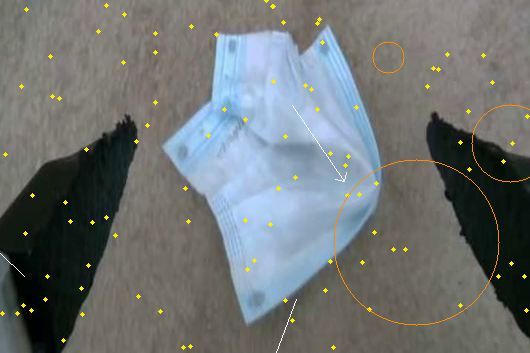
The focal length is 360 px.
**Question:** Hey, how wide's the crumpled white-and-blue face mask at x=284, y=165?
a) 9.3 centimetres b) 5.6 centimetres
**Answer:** a

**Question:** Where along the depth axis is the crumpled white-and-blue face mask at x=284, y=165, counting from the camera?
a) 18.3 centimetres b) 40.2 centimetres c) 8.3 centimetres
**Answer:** a

